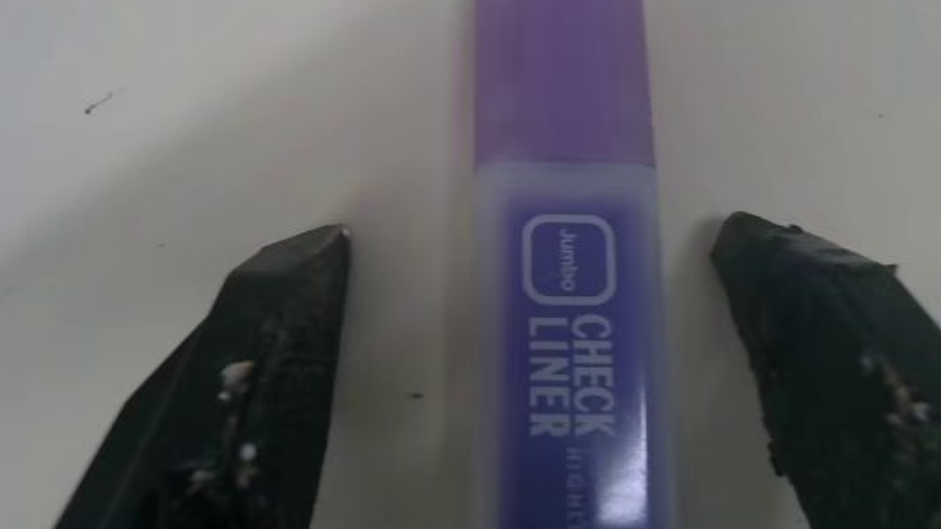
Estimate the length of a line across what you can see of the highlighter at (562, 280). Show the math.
Physical span ≈ 2.3 cm
Endpoints: (479, 282), (659, 279)
Span in the image = √((659 − 479)² + (282 − 279)²) = 180 px
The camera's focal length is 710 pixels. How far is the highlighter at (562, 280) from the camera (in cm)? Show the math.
Depth = focal length × physical span ÷ span in the image = 710 × 2.3 ÷ 180 = 9.1 cm
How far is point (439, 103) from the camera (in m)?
0.113
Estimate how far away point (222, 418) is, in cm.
6.2
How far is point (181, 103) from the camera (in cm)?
11.3
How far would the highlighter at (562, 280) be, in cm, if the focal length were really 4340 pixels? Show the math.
Depth = focal length × physical span ÷ span in the image = 4340 × 2.3 ÷ 180 = 55.5 cm
